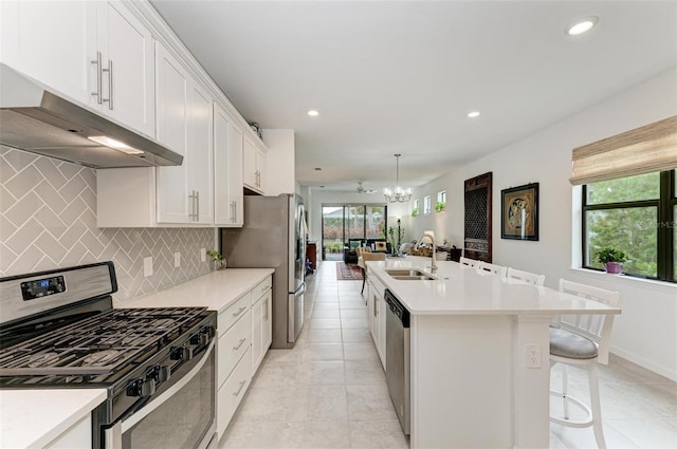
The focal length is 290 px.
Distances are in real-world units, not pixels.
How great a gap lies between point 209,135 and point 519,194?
4.47 metres

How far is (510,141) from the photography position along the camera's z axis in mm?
4574

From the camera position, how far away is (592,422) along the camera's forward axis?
164 centimetres

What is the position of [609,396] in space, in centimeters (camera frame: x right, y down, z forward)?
(216, 137, 227)

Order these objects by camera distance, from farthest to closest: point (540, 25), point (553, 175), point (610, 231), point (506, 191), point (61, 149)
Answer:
point (506, 191) → point (553, 175) → point (610, 231) → point (540, 25) → point (61, 149)

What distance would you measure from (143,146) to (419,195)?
384 inches

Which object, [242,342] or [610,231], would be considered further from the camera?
[610,231]

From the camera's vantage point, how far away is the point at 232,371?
1.90 m

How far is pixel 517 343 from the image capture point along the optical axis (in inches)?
64.6

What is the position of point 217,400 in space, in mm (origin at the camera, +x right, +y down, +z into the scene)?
(-704, 1027, 1658)

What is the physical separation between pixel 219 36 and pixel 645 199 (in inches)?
163

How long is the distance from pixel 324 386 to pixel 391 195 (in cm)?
531

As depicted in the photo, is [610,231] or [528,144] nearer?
[610,231]

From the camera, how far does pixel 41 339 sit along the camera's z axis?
3.73 ft

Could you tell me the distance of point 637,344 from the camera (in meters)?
2.80

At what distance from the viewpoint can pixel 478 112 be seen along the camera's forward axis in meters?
3.39

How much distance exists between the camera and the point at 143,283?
6.21ft

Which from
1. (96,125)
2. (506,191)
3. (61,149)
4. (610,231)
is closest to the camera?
(96,125)

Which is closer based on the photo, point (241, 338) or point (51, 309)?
point (51, 309)

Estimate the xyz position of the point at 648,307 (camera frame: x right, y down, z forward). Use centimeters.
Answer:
(295, 79, 271)

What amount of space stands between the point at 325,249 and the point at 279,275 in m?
8.40

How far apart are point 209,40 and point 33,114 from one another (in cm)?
152

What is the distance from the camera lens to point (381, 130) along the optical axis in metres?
4.04
